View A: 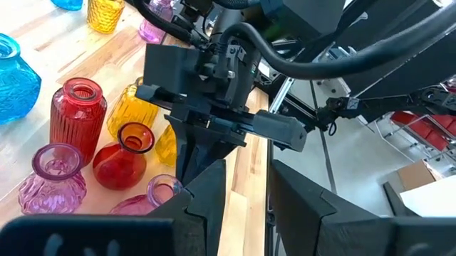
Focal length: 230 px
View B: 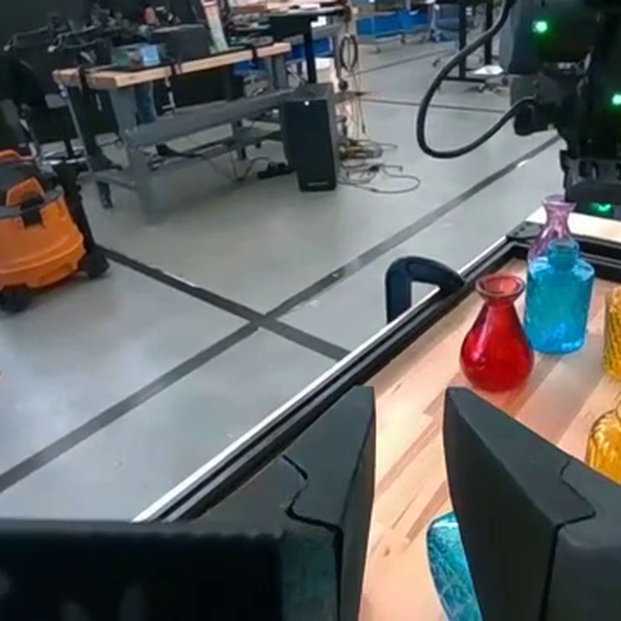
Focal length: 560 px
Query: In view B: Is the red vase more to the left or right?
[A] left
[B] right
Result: B
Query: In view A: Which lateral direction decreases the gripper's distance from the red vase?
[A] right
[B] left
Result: B
